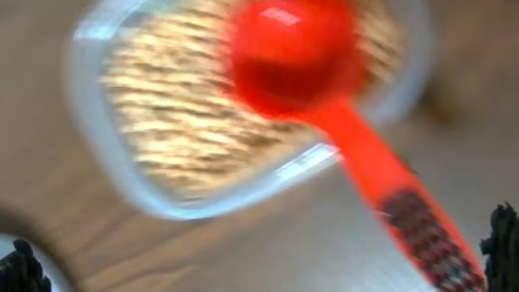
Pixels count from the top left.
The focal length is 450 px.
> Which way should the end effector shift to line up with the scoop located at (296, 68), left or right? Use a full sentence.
In the photo, the scoop located at (296, 68) is found to the right of the gripper.
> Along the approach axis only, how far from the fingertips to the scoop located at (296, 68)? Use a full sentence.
The forward offset of the scoop located at (296, 68) from the gripper's fingertips along the gripper's axis is 122 millimetres.
